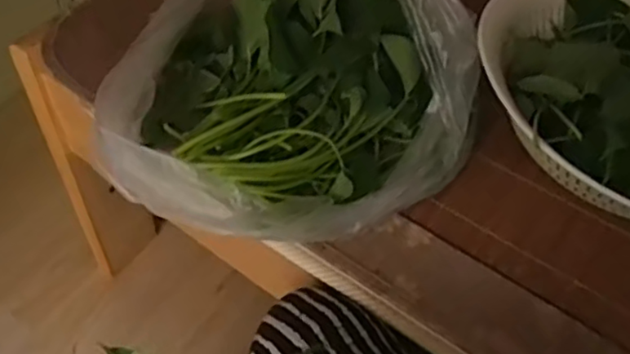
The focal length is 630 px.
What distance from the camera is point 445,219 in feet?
1.611

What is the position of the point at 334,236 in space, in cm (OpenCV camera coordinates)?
(1.4, 4.3, 46.4)

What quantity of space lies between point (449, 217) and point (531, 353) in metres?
0.111

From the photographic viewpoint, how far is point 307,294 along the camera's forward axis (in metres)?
0.490

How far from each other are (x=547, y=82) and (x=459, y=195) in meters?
0.108

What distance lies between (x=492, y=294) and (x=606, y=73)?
173 millimetres

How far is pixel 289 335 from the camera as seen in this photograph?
464 mm

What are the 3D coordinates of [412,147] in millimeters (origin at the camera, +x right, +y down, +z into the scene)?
(74, -23, 485)

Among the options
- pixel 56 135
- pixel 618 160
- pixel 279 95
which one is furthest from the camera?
pixel 56 135

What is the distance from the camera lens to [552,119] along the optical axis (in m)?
0.467

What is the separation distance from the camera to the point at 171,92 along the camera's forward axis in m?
0.535

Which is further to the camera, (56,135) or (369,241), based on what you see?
(56,135)

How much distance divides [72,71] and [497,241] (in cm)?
38.5

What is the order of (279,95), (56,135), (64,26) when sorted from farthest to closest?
1. (56,135)
2. (64,26)
3. (279,95)

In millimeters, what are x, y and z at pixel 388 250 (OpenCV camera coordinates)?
(53, 53, 469)

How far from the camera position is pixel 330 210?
466mm

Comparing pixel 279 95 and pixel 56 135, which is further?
pixel 56 135

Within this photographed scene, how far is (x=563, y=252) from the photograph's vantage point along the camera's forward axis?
480 mm

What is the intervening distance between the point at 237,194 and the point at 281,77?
0.113m

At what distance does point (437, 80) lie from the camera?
18.76 inches

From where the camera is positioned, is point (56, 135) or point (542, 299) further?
point (56, 135)

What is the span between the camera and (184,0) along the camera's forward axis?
513 millimetres

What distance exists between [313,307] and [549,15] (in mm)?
306
